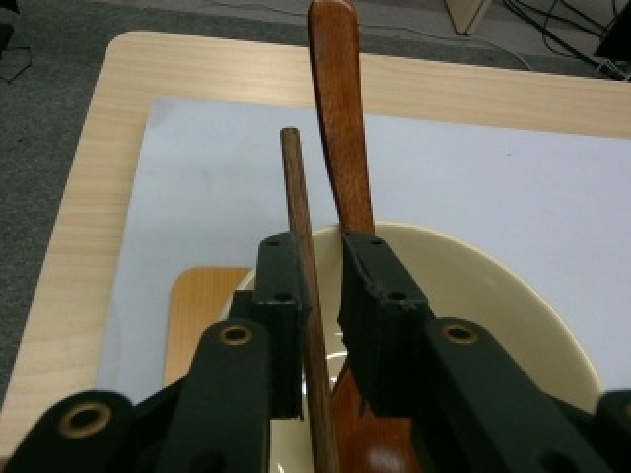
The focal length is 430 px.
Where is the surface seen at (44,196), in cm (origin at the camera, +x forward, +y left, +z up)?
(92.2, 61.5, 9.2)

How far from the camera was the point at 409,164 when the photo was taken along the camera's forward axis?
268mm

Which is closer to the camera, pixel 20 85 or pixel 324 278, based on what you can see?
pixel 324 278

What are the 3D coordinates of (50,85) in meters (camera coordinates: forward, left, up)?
(1.101, 0.717, 0.408)

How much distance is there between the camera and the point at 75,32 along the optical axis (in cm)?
123.3

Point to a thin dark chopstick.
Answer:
(296, 198)

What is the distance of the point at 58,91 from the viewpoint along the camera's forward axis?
1.095 m

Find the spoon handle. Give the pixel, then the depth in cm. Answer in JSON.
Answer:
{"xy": [336, 119], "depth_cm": 14.1}

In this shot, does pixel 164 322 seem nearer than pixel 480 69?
Yes

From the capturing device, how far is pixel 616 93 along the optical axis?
39.3cm

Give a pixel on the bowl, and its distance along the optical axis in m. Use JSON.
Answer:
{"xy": [499, 296], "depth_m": 0.155}

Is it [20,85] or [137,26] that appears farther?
[137,26]

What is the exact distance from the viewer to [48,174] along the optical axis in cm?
95.5

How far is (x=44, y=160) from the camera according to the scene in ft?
3.188

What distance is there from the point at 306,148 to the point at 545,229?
0.149 metres

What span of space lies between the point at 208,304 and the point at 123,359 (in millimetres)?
42

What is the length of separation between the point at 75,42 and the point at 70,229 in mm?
1280

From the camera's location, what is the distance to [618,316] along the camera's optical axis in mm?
238

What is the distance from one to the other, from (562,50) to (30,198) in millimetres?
1895

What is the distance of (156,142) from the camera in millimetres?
238
